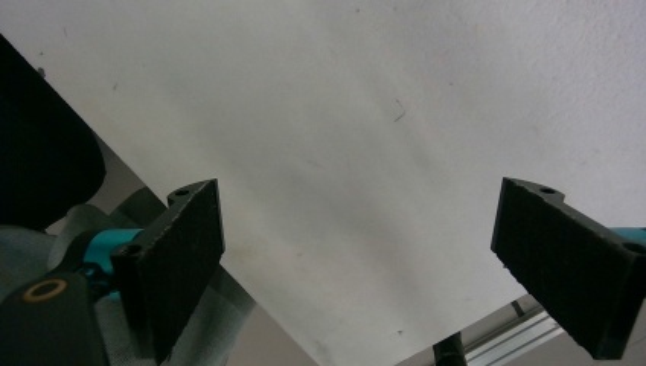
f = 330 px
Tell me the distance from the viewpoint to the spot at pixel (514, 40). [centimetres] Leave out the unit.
12
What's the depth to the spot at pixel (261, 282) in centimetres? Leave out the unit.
15
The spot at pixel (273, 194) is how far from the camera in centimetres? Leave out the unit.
14
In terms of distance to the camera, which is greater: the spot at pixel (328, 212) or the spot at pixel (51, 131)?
spot at pixel (51, 131)
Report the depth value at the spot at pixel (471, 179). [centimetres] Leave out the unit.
14
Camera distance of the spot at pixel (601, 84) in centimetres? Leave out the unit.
13
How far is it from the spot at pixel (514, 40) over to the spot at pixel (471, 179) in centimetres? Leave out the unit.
5
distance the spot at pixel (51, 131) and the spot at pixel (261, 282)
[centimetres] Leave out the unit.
24
